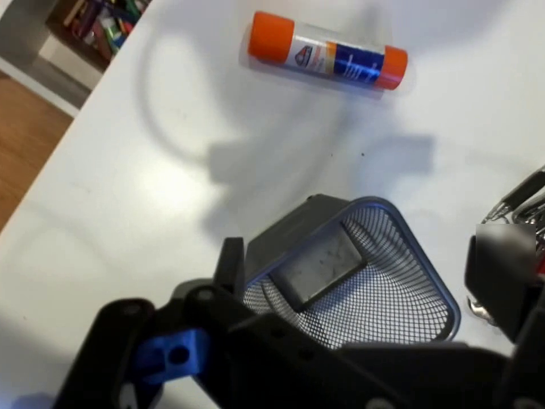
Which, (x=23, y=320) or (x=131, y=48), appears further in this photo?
(x=23, y=320)

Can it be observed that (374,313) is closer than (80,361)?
No

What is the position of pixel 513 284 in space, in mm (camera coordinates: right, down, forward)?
(74, 25, 127)

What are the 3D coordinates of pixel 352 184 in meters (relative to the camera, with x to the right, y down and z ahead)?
(0.061, -0.015, 0.317)

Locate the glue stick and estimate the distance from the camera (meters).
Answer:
(328, 51), 0.270 meters

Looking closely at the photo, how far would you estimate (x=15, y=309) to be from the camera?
30.2 cm

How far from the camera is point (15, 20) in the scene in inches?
20.35

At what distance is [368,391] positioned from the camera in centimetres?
7.2

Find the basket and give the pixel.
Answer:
(394, 296)

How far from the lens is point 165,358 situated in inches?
4.44

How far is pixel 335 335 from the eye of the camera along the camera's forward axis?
31.6 centimetres

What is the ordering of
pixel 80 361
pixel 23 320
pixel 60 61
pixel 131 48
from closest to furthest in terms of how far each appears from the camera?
1. pixel 80 361
2. pixel 131 48
3. pixel 23 320
4. pixel 60 61

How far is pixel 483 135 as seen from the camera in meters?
0.320

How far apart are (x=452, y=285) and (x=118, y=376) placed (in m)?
0.316

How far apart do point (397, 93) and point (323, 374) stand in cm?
26.9

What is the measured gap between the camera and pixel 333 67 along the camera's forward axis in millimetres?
276

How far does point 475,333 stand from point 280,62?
0.910 ft

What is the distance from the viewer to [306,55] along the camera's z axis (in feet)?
0.889

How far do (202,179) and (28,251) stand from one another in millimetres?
132
